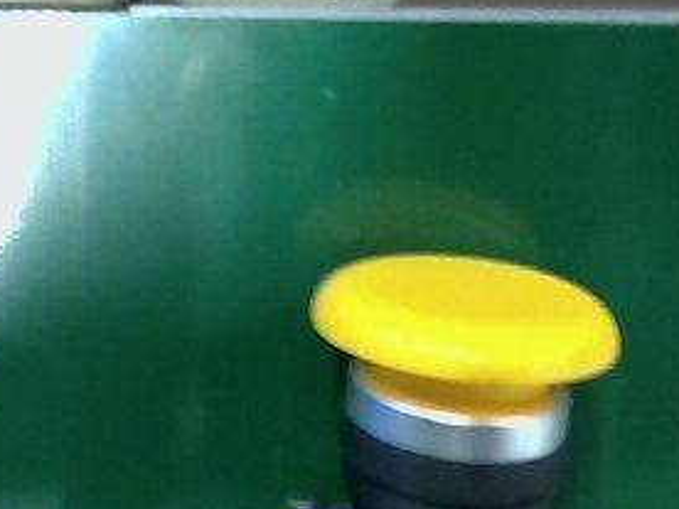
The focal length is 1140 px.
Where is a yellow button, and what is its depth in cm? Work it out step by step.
Position in the image: (461, 333)
Edges: (315, 326), (619, 342)
Span in pixels = √((619 - 315)² + (342 - 326)²) = 304 px
Physical span ≈ 4.4 cm
Distance = focal length × physical span / span in pixels = 1140 × 4.4 / 304 = 16.5 cm
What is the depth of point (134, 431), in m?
0.174
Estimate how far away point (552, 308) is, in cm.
16.4
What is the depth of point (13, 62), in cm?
16.4
